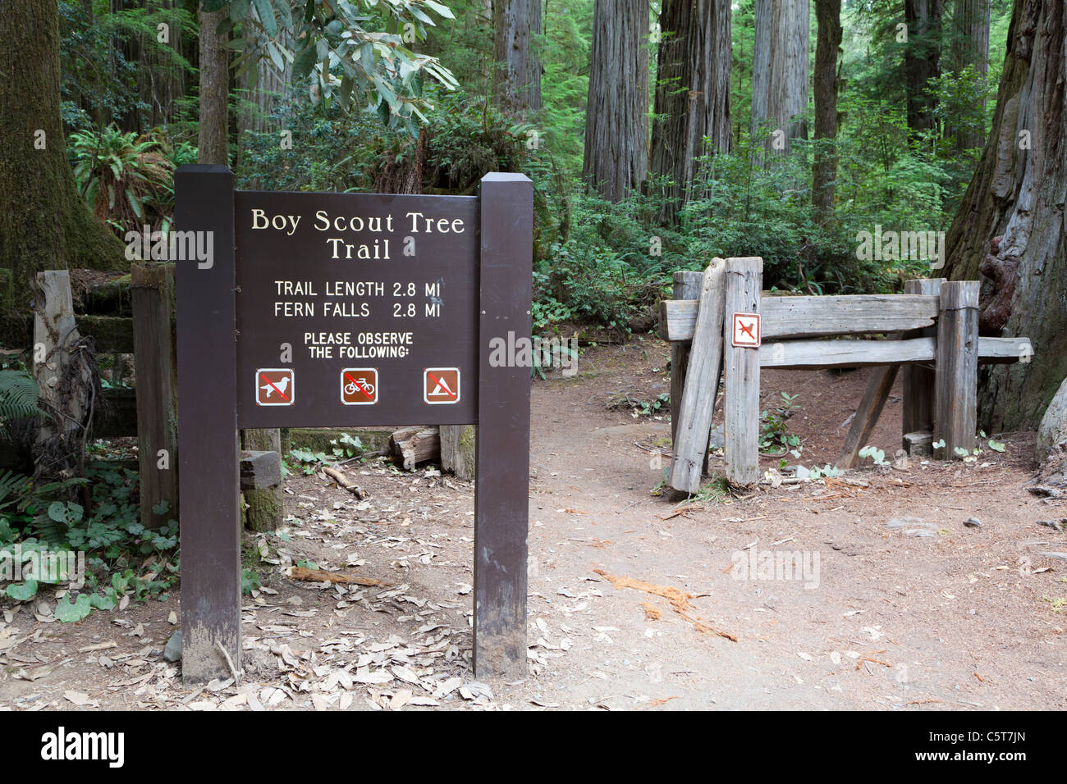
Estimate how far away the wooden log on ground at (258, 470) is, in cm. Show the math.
Edges: (240, 471), (281, 471)
Actual span ≈ 26.0 cm
Apparent span = 281 - 240 = 41 px
Focal length ≈ 780 px
Distance = focal length × actual span / apparent span = 780 × 26.0 / 41 = 494.6 cm
